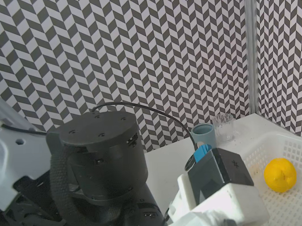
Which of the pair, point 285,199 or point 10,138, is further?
point 285,199

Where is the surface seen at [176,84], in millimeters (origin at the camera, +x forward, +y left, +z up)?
(682, -96, 94)

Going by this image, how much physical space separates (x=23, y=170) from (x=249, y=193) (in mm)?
209

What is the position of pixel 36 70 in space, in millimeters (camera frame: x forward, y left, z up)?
(614, 287, 102)

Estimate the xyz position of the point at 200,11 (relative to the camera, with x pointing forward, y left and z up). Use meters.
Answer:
(0.618, -0.168, 0.313)

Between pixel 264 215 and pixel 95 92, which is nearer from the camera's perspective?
pixel 264 215

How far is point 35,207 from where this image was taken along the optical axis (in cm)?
21.3

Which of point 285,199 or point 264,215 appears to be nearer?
point 264,215

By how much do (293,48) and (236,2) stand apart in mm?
260

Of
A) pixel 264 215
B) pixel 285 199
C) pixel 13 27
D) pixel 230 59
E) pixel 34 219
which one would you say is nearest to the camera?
pixel 264 215

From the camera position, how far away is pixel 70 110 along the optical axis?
655 mm

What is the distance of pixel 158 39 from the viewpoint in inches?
24.64

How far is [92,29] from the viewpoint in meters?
0.599

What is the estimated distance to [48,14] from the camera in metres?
0.581

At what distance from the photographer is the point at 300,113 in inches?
19.79

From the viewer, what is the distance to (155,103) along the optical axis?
690 mm

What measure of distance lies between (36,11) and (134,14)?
23.2 cm

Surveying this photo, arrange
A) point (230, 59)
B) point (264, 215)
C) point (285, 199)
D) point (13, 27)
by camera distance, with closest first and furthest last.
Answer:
point (264, 215) → point (285, 199) → point (13, 27) → point (230, 59)

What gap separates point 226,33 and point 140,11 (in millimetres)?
300

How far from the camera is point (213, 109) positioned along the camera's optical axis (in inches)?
28.86

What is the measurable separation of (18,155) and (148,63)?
0.478 m

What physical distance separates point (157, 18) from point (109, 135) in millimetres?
533

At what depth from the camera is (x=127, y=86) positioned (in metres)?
0.657
